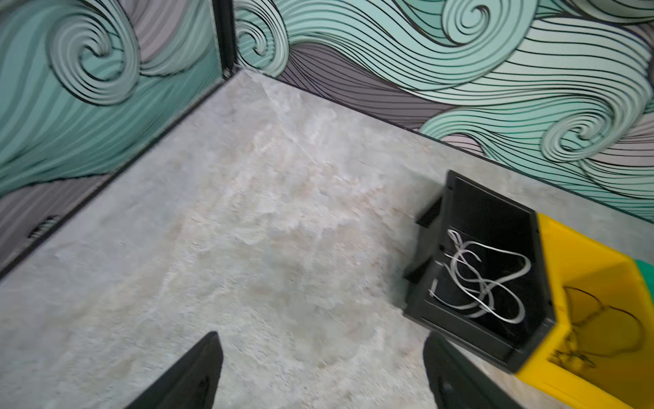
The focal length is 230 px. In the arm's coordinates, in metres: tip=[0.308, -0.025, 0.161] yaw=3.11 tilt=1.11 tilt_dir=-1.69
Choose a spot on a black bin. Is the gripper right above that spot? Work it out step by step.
Black bin: at (489, 219)
Spot straight below the gripper: (288, 370)
Gap right in the image ~ 0.259 m
Gap up in the image ~ 0.162 m
Image right, in the arm's axes = (cos(yaw), sin(yaw)) = (cos(3.11), sin(3.11)) = (-1.000, 0.032)
Image up, in the arm's axes = (-sin(yaw), cos(yaw)) = (-0.032, -1.000)
Move = gap right * image right + gap up * image up = 0.259 * (-1.000, 0.032) + 0.162 * (-0.032, -1.000) = (-0.264, -0.154) m
Goal = tip + move = (0.308, -0.025) + (-0.264, -0.154) = (0.044, -0.179) m
Length of the move = sqrt((-0.264)**2 + (-0.154)**2) = 0.306 m
Lined up (within 0.02 m)? 0.306 >= 0.02, so no
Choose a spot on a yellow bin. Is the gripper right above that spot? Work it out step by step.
Yellow bin: at (591, 364)
Spot straight below the gripper: (288, 370)
Gap right in the image ~ 0.350 m
Gap up in the image ~ 0.006 m
Image right, in the arm's axes = (cos(yaw), sin(yaw)) = (cos(3.11), sin(3.11)) = (-1.000, 0.032)
Image up, in the arm's axes = (-sin(yaw), cos(yaw)) = (-0.032, -1.000)
Move = gap right * image right + gap up * image up = 0.350 * (-1.000, 0.032) + 0.006 * (-0.032, -1.000) = (-0.350, 0.005) m
Goal = tip + move = (0.308, -0.025) + (-0.350, 0.005) = (-0.042, -0.020) m
Length of the move = sqrt((-0.350)**2 + 0.005**2) = 0.350 m
Lined up (within 0.02 m)? 0.350 >= 0.02, so no
